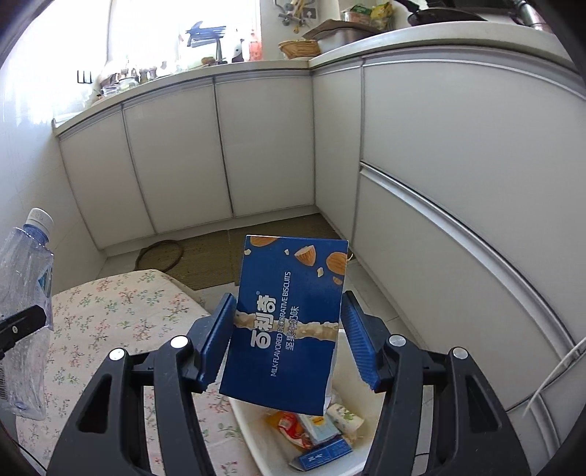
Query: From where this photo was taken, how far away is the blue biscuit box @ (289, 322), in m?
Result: It's roughly 0.102 m from the lens.
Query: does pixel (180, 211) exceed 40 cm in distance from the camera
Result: yes
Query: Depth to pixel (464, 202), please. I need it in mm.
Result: Pixel (464, 202) sits about 306 mm away.
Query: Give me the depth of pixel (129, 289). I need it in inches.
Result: Pixel (129, 289) sits about 16.8 in away.
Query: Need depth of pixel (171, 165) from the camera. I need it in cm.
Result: Approximately 81.7 cm.
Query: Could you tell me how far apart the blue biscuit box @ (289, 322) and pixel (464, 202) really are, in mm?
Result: I'd say 387 mm.
